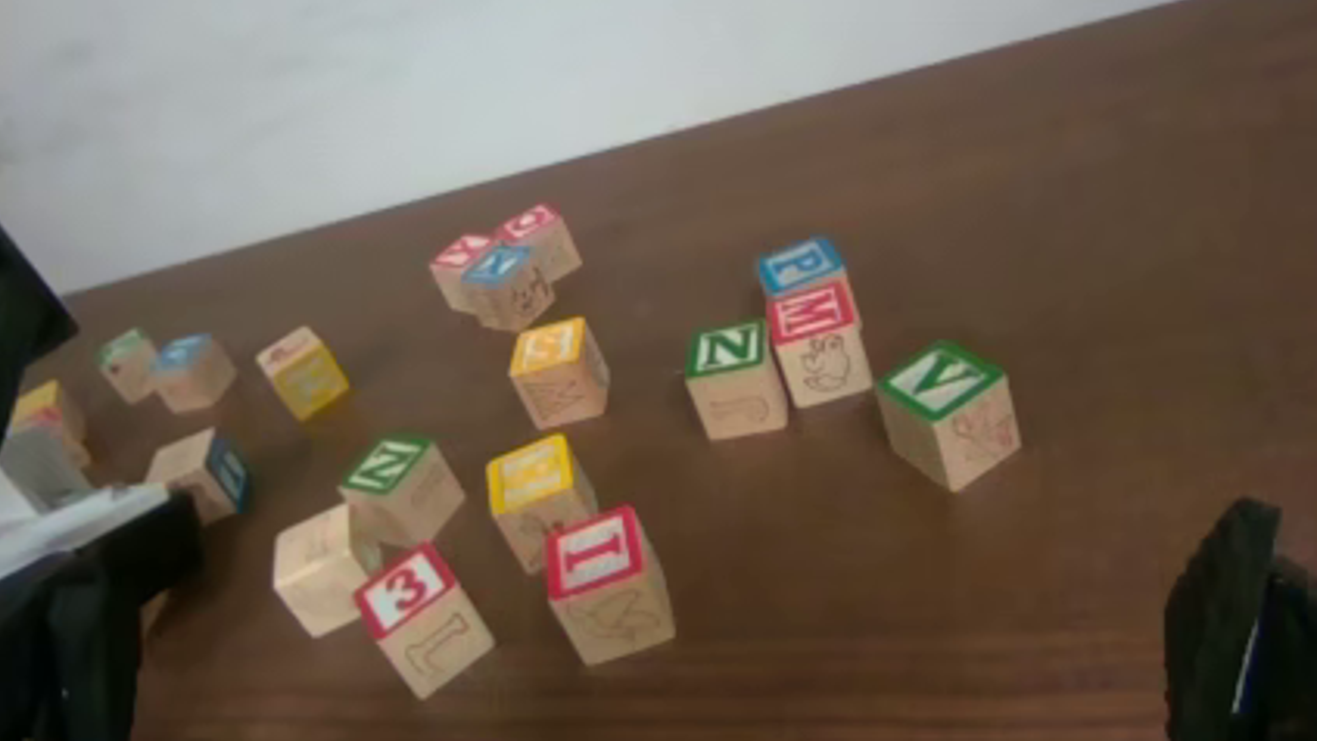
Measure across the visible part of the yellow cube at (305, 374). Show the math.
Actual span ≈ 3.9 cm
Edges: (283, 341), (326, 406)
Apparent span = √((326 - 283)² + (406 - 341)²) = 78 px
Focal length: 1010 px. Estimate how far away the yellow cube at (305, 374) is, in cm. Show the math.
Depth = focal length · actual span / apparent span = 1010 · 3.9 / 78 = 50.5 cm
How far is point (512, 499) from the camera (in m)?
0.34
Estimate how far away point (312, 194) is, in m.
0.72
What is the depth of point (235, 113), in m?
0.70
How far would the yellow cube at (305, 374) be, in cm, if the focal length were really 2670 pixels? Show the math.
Depth = focal length · actual span / apparent span = 2670 · 3.9 / 78 = 133.5 cm
